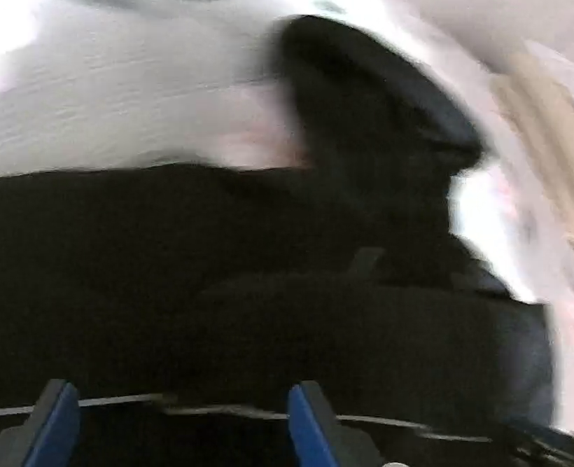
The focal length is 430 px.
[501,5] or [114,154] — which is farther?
[501,5]

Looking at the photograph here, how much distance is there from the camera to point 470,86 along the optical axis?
91.9cm

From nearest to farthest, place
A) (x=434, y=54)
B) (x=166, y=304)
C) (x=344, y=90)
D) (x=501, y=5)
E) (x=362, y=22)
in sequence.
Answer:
(x=166, y=304) < (x=344, y=90) < (x=362, y=22) < (x=434, y=54) < (x=501, y=5)

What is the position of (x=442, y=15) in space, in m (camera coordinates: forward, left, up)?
(1.671, -0.733, 0.958)

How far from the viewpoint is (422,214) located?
360 millimetres

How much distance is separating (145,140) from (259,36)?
22.7 centimetres

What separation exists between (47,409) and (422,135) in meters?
0.41

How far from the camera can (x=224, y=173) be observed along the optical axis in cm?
25.2

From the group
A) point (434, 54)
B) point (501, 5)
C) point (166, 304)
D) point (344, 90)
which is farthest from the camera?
point (501, 5)

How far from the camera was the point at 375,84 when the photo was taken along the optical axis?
394 millimetres

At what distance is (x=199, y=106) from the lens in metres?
0.30

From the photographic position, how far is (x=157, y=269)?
20.0 cm

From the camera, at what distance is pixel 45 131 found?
8.45 inches

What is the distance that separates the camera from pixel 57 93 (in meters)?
0.23

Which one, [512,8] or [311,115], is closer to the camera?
[311,115]

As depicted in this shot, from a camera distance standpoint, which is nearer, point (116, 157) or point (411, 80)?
point (116, 157)

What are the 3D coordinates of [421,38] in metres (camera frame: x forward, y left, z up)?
(0.865, -0.315, 0.428)

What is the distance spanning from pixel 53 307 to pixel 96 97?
150 millimetres

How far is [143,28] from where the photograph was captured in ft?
1.04

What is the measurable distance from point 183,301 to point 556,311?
2.106ft

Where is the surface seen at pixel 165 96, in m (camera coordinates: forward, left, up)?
(0.287, 0.081, 0.098)

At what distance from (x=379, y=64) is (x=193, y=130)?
0.705 feet

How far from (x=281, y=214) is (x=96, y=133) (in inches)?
4.80
